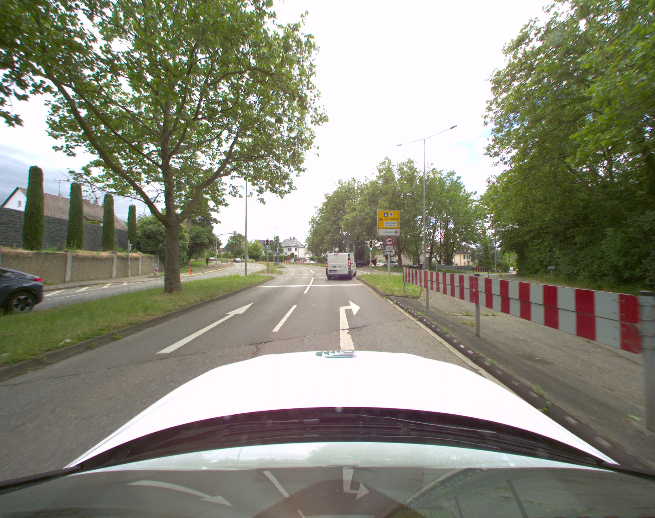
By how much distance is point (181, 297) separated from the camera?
854 centimetres

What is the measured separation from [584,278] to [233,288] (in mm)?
19327

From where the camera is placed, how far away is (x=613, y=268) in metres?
12.0

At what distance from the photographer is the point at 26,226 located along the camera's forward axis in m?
17.3

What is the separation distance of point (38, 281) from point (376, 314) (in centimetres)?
1133

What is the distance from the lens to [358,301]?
351 inches

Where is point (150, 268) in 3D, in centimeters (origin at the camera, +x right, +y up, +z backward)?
(-2007, -111, -2848)

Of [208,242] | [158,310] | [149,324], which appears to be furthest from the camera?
[208,242]

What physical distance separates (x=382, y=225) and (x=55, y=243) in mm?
25989

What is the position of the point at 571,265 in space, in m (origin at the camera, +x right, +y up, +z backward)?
(16.17, -0.44, -15.98)

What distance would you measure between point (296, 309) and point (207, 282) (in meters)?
9.62

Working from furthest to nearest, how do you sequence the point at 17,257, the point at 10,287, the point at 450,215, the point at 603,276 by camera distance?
the point at 450,215 > the point at 17,257 > the point at 603,276 > the point at 10,287

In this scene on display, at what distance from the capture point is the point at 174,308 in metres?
7.49

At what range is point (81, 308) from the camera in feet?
22.7

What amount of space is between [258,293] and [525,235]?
89.8 ft

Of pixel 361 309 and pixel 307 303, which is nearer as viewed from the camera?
pixel 361 309

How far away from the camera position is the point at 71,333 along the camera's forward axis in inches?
190

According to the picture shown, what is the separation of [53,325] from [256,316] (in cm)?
410

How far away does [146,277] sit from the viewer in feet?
80.0

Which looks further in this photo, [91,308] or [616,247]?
[616,247]

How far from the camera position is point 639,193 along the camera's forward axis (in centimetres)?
1079

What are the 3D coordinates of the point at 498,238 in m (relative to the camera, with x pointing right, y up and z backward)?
(20.25, 2.44, -28.64)

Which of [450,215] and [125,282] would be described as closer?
[125,282]
